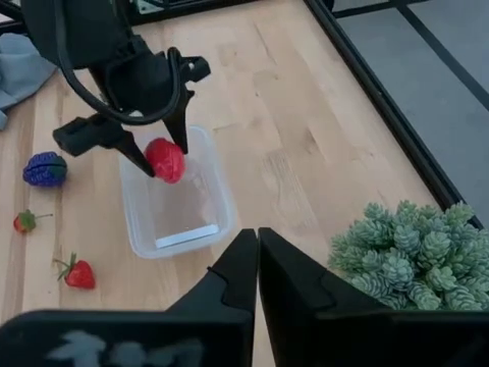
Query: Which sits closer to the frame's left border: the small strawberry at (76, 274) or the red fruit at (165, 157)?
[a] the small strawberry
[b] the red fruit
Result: [a]
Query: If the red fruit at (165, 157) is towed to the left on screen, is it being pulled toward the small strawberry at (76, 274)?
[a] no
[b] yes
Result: [b]
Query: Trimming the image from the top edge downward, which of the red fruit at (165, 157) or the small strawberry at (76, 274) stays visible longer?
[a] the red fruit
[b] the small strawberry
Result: [b]
